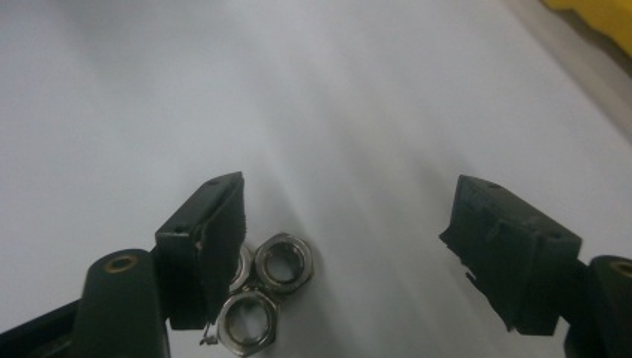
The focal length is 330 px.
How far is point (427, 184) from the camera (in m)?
0.145
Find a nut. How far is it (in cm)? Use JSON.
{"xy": [283, 266], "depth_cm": 12.8}
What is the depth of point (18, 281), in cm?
12.2
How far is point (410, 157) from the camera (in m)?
0.149
